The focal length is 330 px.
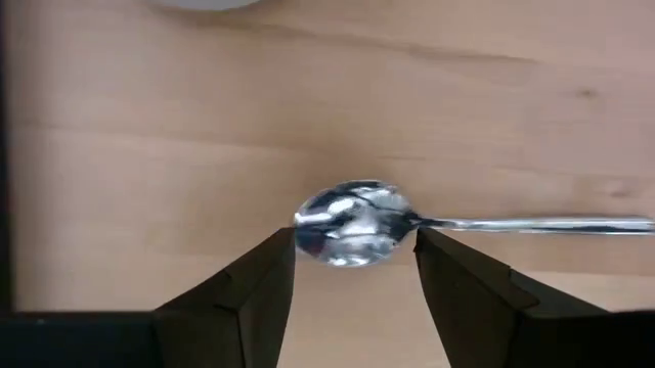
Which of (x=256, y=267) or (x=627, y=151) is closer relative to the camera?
(x=256, y=267)

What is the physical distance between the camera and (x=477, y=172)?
143 mm

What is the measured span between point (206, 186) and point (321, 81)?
0.062m

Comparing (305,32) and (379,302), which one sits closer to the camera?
(305,32)

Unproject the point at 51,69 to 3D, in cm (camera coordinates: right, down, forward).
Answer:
(-10.2, -4.3, 12.0)

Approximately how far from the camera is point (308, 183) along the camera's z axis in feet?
0.448

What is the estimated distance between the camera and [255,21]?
0.409ft

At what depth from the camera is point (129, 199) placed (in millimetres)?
130

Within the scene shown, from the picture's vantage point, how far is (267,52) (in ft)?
0.417

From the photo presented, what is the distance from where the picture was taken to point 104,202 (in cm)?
12.8

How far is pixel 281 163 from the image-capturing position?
0.440 ft

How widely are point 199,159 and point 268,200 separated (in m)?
0.032

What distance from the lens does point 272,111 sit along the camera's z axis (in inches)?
5.15

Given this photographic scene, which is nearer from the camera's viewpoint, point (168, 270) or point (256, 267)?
point (256, 267)

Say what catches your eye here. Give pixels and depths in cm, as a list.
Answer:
- shiny silver spoon (352, 222): 12.1 cm

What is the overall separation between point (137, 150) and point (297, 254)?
0.075m

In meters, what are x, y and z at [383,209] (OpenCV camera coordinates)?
(0.020, 0.008, 0.123)

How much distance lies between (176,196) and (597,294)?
0.199 m
